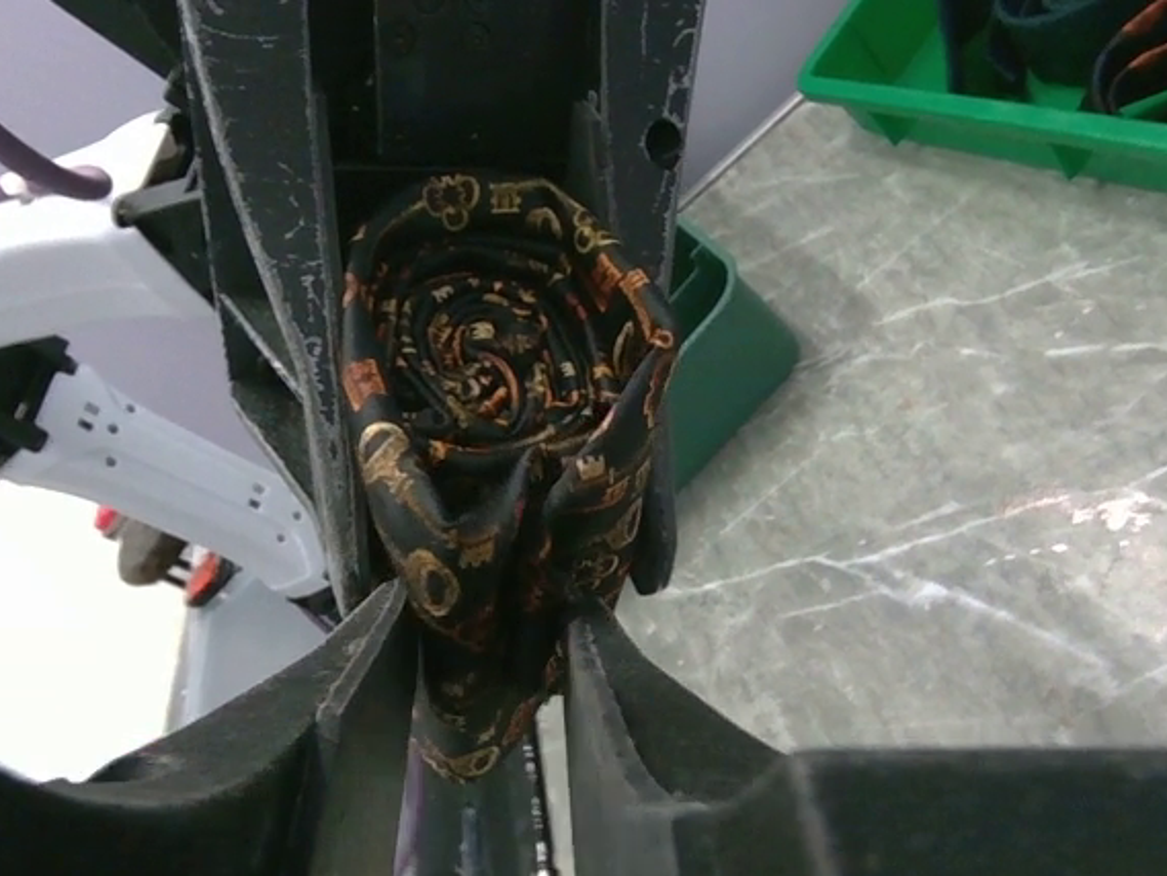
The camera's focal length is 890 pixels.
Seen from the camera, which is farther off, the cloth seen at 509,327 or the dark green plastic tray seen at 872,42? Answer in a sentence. The dark green plastic tray sits farther back.
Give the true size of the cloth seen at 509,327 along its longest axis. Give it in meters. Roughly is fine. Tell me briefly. Approximately 0.09 m.
